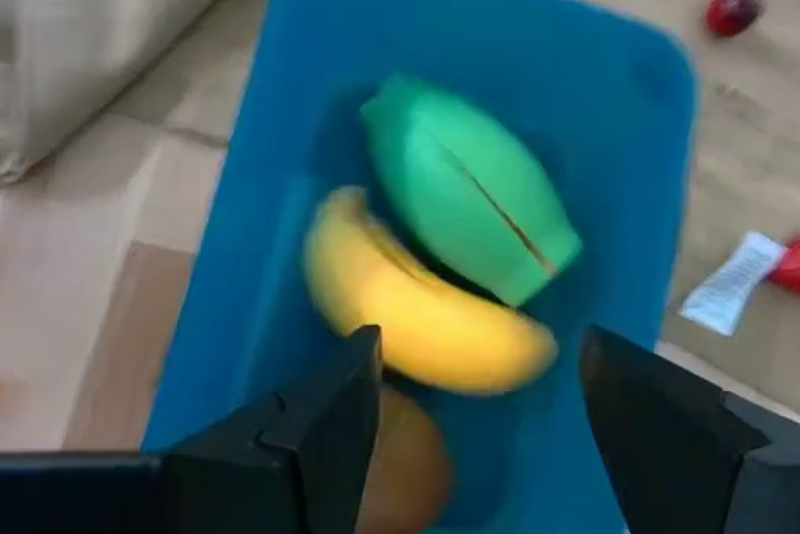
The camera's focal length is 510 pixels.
Prompt: I need the offset from my fingertips to the brown round toy fruit at 407,484 along my own left/right, up/down and forward/back axes.
Response: left by 2.1 cm, then down by 5.5 cm, then forward by 2.0 cm

Prompt: Q: lateral offset of the white cloth at 55,38 from the end effector's fingertips.
Response: left by 14.2 cm

Prompt: In this camera frame, is the white cloth at 55,38 above or below where the gripper is pointing, i.e. should it move up or down?
Response: up

Prompt: How much more must the gripper move forward for its fingers to be level with the white cloth at 55,38?
Response: 8.9 cm

